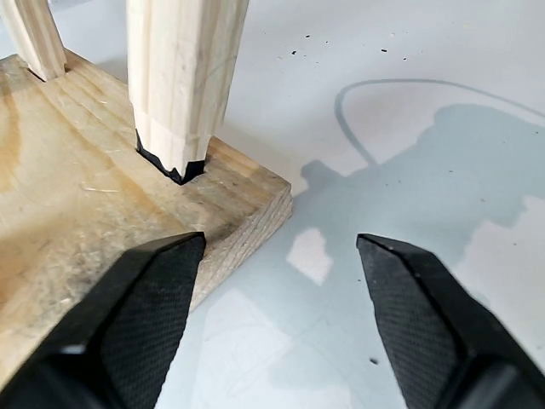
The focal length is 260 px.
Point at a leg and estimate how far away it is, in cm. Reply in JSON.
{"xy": [184, 42], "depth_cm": 8.2}
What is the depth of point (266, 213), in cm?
12.0
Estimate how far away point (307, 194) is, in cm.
14.7
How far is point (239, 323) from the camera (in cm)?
11.3
